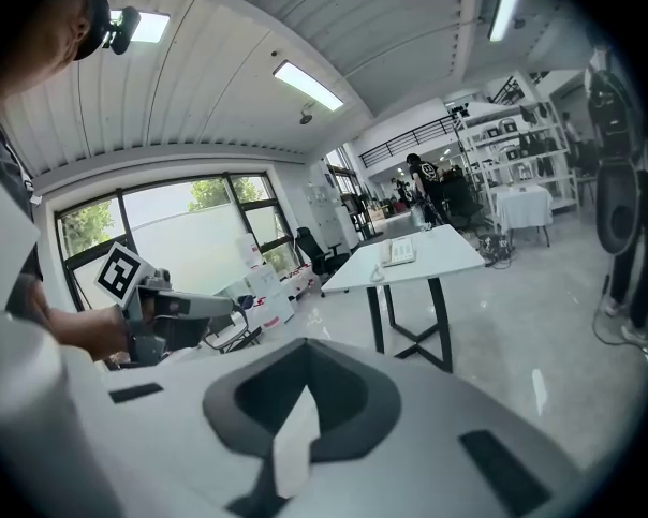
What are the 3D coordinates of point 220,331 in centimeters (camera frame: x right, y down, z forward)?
(-118.5, 84.8, 156.2)

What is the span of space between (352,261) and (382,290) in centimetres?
116.7

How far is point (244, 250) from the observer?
1969 mm

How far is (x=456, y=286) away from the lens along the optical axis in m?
1.453

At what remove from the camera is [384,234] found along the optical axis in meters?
3.955

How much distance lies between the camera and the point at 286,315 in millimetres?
2195

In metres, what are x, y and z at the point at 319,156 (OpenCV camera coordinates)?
(-0.087, -2.557, 3.645)

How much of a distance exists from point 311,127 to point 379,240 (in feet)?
9.114

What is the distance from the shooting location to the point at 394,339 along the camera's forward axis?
1.224 m

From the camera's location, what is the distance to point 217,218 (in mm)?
2243

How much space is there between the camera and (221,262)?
7.252 ft

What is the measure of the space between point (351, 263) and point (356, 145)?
6032 millimetres

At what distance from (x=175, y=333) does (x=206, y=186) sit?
292.9 cm

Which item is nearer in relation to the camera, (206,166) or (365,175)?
(206,166)

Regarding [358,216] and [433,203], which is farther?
[358,216]

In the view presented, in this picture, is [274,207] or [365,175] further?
[365,175]

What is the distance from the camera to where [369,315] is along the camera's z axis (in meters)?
1.661

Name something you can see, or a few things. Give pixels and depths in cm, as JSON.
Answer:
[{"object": "telephone", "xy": [400, 251], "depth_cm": 76.7}]
